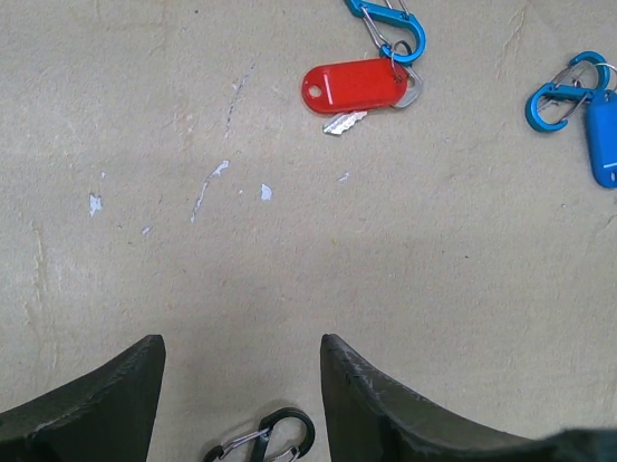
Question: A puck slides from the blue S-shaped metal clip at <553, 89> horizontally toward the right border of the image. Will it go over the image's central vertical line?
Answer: No

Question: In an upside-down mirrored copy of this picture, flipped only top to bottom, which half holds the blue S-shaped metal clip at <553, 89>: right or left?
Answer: Right

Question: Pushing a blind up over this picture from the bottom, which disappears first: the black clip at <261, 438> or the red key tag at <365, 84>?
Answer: The black clip

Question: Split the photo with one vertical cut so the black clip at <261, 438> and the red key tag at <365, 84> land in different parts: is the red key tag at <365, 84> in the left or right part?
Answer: Right

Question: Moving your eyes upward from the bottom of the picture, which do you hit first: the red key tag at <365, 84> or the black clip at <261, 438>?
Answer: The black clip

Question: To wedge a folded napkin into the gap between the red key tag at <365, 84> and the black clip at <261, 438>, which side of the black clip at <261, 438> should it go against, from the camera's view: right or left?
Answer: Right

